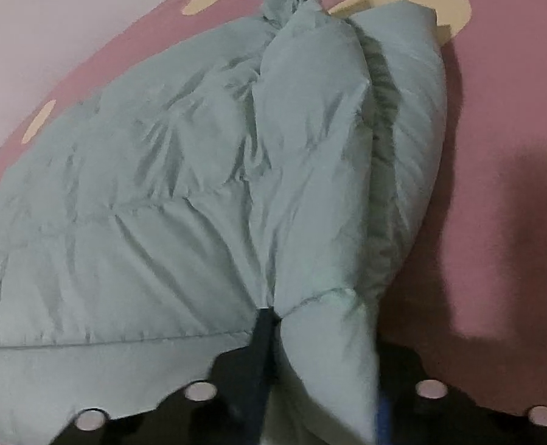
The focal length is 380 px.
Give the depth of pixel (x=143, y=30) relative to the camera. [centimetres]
Roughly 48.1 centimetres from the viewpoint.
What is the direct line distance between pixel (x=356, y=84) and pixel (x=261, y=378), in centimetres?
Roughly 9.9 centimetres.
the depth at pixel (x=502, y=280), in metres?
Looks like 0.106 metres.
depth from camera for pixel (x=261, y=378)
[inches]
Looks like 3.2 inches.
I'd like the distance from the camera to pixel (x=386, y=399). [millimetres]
It's about 69 millimetres away.
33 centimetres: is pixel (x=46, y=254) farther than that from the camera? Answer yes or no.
no
